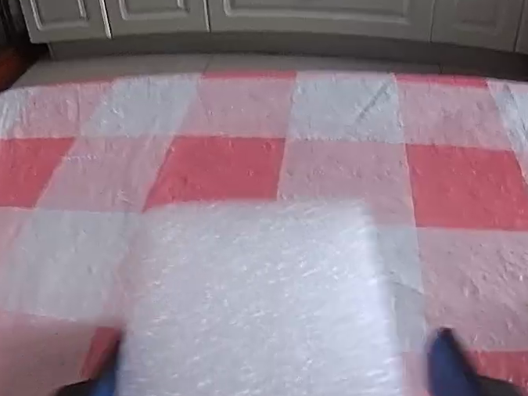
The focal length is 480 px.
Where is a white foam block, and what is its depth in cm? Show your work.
Pixel: (260, 364)
Endpoints: (120, 361), (396, 336)
Span in pixels = sqrt((396 - 120)^2 + (361 - 336)^2) = 277 px
Physical span ≈ 6.0 cm
Depth = focal length * physical span / span in pixels = 480 * 6.0 / 277 = 10.4 cm
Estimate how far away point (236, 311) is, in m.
0.10
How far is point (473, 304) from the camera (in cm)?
16.1
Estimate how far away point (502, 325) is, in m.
0.15
